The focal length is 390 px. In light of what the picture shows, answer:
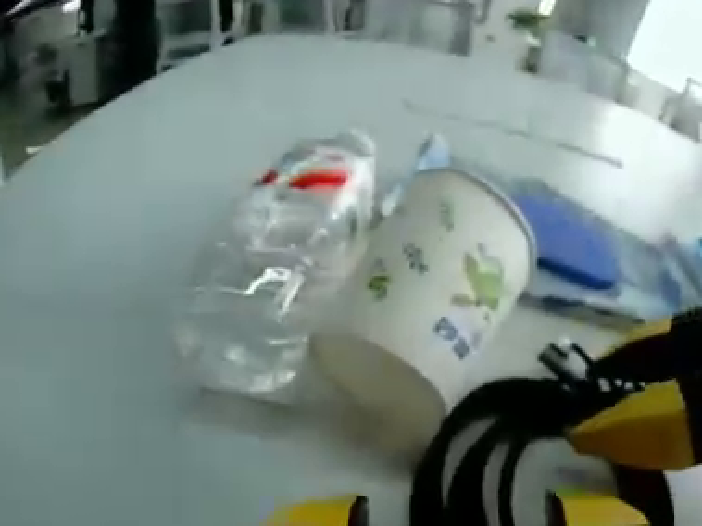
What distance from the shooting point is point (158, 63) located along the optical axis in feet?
7.408

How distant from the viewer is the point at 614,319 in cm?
18.4

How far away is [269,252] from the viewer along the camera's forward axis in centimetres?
14.2

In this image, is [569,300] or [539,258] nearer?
[569,300]

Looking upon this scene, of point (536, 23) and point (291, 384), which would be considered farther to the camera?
point (536, 23)

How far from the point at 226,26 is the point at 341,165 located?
277.4 cm

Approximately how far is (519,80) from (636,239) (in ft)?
2.139

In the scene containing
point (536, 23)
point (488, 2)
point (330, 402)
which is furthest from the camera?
point (488, 2)

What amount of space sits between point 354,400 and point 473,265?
0.066 m

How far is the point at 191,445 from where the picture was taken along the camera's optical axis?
0.130 meters

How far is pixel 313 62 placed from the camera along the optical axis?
62.9cm

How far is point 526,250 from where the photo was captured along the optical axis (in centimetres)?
14.7

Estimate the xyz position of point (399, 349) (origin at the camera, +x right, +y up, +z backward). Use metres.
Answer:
(0.013, -0.024, -0.107)

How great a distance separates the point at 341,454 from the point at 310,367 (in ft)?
0.133

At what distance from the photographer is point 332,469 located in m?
0.126

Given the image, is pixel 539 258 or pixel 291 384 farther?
pixel 539 258

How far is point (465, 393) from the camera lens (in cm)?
15.2

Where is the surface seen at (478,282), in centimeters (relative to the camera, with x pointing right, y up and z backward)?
(4.2, -0.6, -12.5)

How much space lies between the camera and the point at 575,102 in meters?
0.686

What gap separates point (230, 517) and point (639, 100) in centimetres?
418.1

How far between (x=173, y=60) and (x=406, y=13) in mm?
1763

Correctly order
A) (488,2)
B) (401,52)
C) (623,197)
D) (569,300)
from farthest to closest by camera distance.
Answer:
1. (488,2)
2. (401,52)
3. (623,197)
4. (569,300)

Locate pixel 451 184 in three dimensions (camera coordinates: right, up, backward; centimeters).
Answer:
(3.7, 3.1, -14.5)
